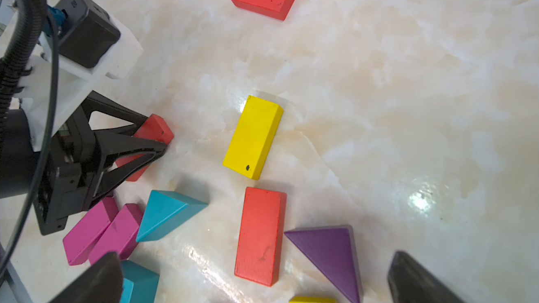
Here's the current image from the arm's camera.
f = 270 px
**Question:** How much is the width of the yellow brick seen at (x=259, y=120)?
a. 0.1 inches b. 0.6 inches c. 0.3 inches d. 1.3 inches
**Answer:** d. 1.3 inches

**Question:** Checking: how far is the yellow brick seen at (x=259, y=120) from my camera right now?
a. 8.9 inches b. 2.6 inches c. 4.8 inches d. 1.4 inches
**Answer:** a. 8.9 inches

